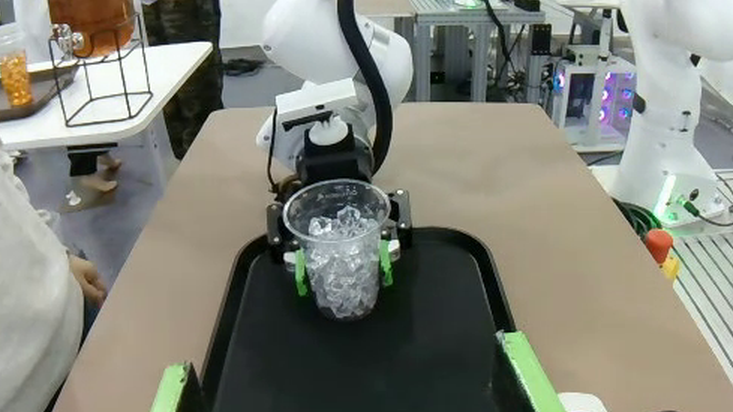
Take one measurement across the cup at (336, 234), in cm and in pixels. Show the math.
Real span ≈ 12.6 cm
Edges: (336, 180), (336, 319)
Span in the image = 319 − 180 = 139 px
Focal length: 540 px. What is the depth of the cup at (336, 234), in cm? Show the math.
Distance = focal length × real span / span in the image = 540 × 12.6 / 139 = 48.9 cm
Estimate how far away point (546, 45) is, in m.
2.422
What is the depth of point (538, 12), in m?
2.267
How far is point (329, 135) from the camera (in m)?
0.522
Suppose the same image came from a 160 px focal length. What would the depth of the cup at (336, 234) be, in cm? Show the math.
Distance = focal length × real span / span in the image = 160 × 12.6 / 139 = 14.5 cm
